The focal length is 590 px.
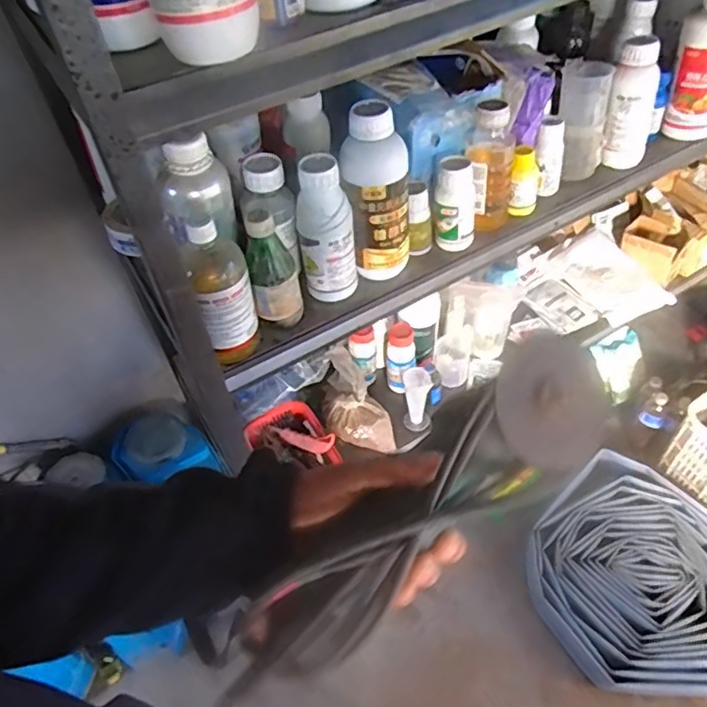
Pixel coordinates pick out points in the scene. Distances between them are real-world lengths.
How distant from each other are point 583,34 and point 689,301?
3.183 ft

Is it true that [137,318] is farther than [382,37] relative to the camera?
Yes

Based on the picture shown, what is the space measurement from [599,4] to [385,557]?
1051mm

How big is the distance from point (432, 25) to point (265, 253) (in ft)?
1.014

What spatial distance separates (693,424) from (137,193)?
1.499m

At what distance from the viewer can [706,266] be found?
1.426 m

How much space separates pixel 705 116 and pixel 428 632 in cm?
123.1

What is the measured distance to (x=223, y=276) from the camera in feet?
2.212

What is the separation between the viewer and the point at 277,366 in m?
0.802

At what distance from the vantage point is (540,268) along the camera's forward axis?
4.714 feet

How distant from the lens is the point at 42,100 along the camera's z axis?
957 mm

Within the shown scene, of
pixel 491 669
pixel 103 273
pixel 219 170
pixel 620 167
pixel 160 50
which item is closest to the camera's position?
pixel 160 50

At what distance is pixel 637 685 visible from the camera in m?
1.360

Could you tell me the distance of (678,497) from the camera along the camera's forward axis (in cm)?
159.0

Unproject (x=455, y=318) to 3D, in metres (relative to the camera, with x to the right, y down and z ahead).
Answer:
(0.219, -0.075, 1.263)

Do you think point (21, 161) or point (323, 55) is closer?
point (323, 55)

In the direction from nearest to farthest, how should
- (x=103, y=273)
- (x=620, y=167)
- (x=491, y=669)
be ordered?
(x=620, y=167)
(x=103, y=273)
(x=491, y=669)

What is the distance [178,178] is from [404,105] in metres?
0.309

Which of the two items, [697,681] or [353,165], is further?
[697,681]

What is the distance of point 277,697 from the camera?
1.312 meters

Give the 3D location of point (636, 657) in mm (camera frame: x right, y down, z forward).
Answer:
(666, 715, 1383)

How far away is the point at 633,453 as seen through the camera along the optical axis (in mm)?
1722

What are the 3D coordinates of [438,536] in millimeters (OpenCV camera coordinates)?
(58, 123, 397)
